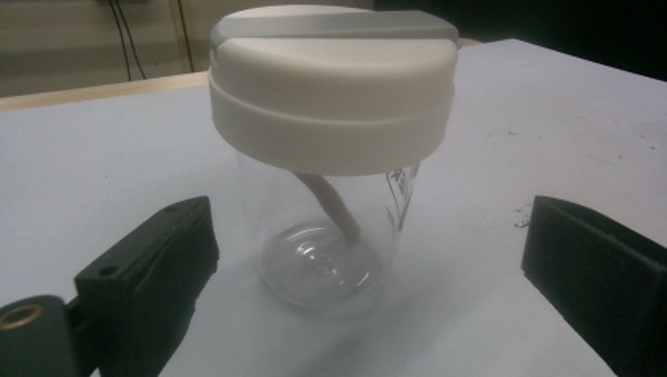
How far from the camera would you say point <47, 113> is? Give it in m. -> 0.293 m
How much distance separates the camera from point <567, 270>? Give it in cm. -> 7.2 cm
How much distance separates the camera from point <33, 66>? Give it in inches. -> 43.2 in
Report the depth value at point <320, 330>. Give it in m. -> 0.154 m
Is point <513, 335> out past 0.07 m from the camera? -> yes
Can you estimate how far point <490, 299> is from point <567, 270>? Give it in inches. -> 4.4 in
